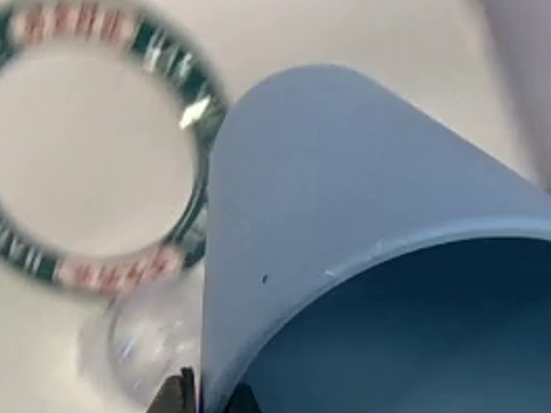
Comparing the point at (259,332) and the point at (97,23), the smaller distance from the camera belongs to the point at (259,332).
In camera coordinates, the point at (351,107) has a depth of 18.8 centimeters.
Of the two, the point at (259,328) and the point at (99,38), the one nearest the camera is the point at (259,328).
The point at (351,107) lies at a distance from the point at (259,328) of about 8.2 centimeters.
The point at (44,55) has a depth from the camera of 53.4 centimeters.
The estimated depth of the point at (529,80) from the camera is 79.3 centimeters.
